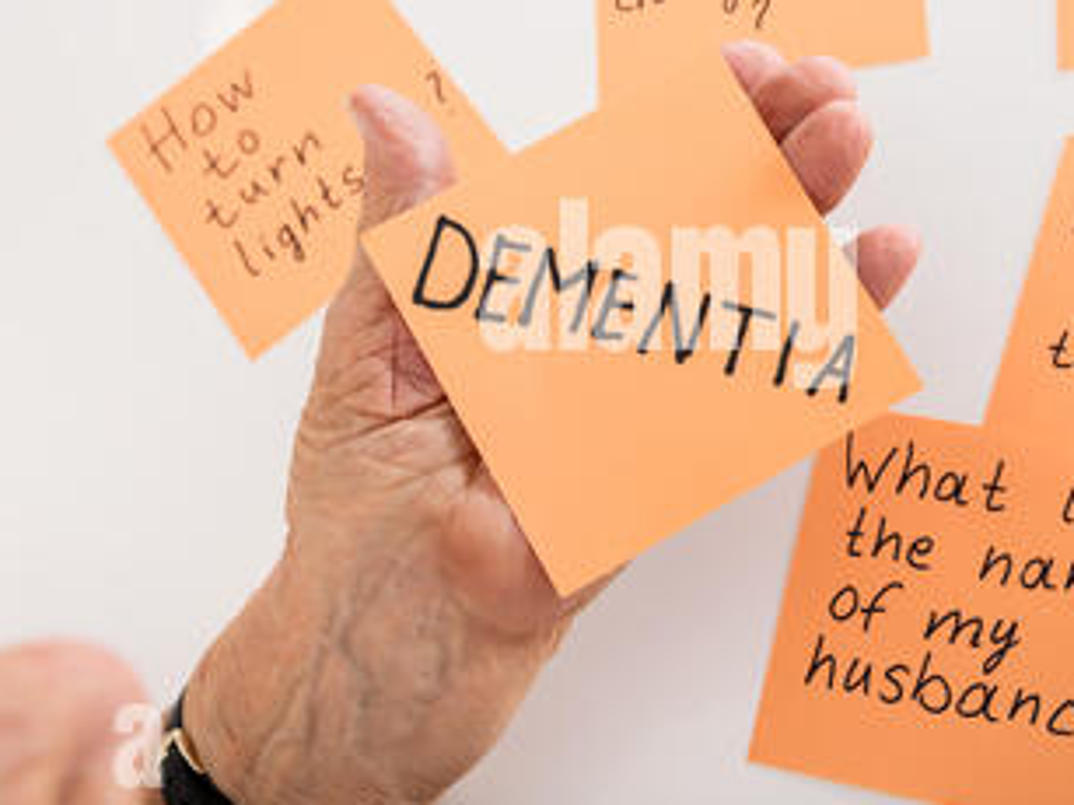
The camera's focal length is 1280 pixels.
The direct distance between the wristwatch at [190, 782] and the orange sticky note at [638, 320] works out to 14.9 centimeters.
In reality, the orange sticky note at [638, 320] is 8.7 centimeters wide.
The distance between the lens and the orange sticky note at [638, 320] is 24.8 centimeters.
